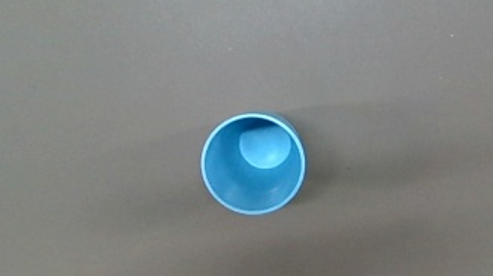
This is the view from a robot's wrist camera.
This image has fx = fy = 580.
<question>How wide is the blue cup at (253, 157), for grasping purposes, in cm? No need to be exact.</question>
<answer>Looks like 9 cm.</answer>
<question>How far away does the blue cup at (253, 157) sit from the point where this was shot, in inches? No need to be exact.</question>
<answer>21 in from the camera.</answer>
